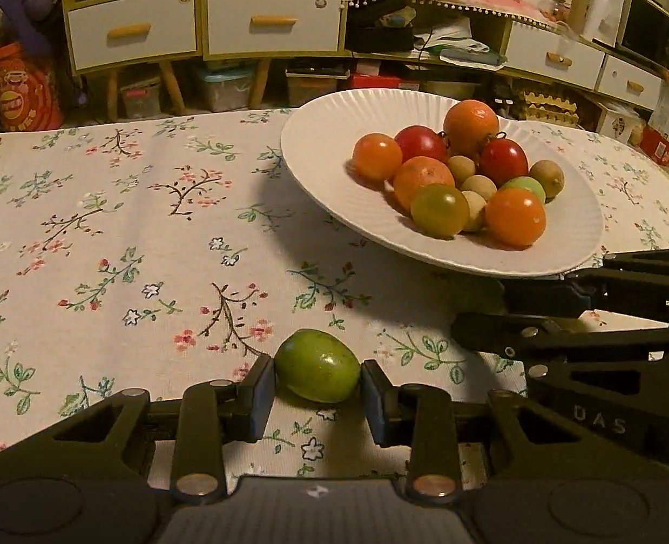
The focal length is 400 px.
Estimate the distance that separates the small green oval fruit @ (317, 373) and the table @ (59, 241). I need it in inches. 7.1
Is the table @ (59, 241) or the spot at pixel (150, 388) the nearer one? spot at pixel (150, 388)
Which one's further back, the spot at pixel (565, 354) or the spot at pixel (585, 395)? spot at pixel (565, 354)
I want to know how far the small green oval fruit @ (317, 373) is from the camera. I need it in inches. 5.6
